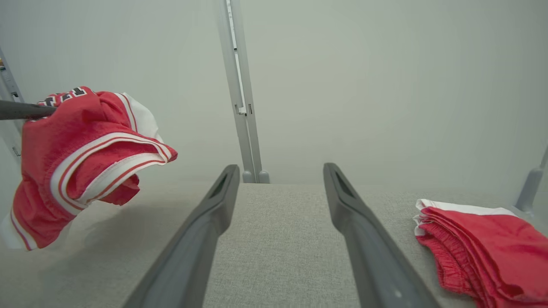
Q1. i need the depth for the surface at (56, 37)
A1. 76.6 cm

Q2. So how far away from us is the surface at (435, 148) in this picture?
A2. 68.2 cm

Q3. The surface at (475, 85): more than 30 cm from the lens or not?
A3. yes

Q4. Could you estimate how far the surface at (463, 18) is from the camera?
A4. 54.1 cm

